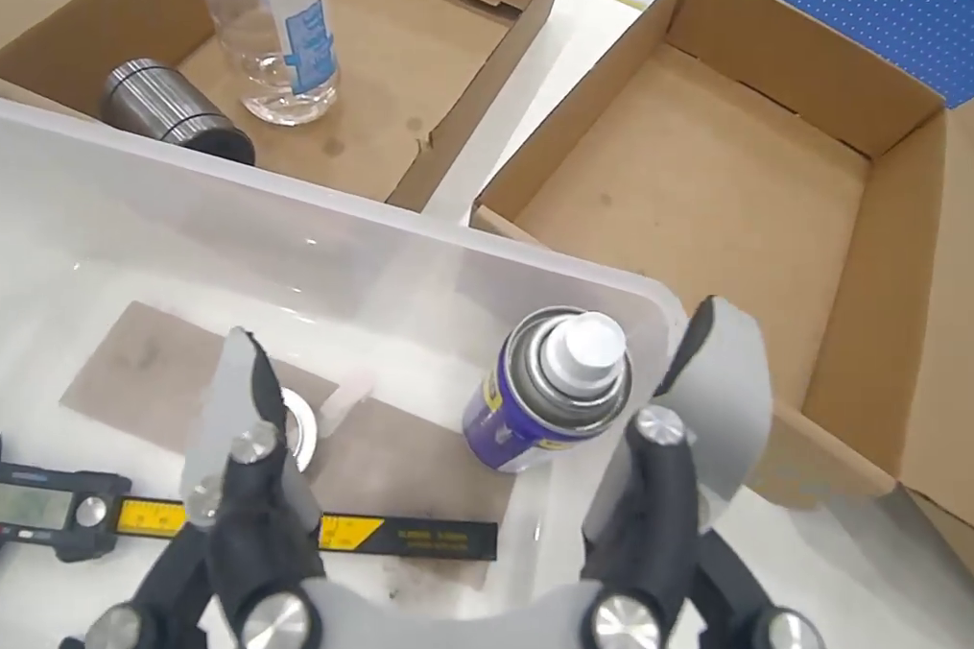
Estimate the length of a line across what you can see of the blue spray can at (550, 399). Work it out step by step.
Real span ≈ 4.1 cm
Endpoints: (517, 325), (571, 446)
Span in pixels = √((571 − 517)² + (446 − 325)²) = 133 px
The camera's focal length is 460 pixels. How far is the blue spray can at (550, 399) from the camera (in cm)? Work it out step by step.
Depth = focal length × real span / span in pixels = 460 × 4.1 / 133 = 14.2 cm
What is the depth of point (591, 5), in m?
0.40
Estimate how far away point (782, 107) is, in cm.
36.8
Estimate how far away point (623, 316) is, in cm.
16.3
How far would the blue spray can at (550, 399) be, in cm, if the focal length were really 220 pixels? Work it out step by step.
Depth = focal length × real span / span in pixels = 220 × 4.1 / 133 = 6.8 cm
